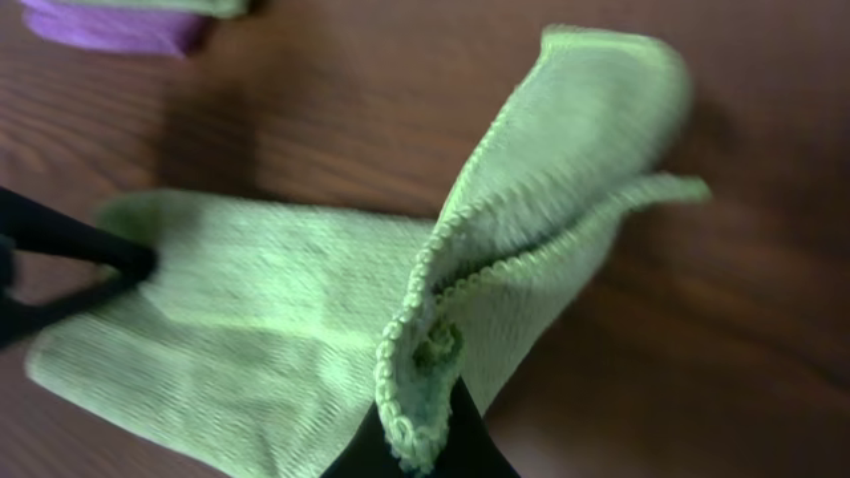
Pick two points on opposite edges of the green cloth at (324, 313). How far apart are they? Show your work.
True size: about 27.8 cm
Endpoints: (85, 408), (672, 177)
Size in the image = sqrt((672 - 85)^2 + (408 - 177)^2) = 631 px
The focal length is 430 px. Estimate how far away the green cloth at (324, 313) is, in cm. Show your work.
Distance = focal length * true size / size in the image = 430 * 27.8 / 631 = 18.9 cm
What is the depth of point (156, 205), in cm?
22.5
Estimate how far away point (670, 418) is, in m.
0.146
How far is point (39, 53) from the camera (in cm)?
34.4
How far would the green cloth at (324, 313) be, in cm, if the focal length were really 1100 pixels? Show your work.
Distance = focal length * true size / size in the image = 1100 * 27.8 / 631 = 48.5 cm
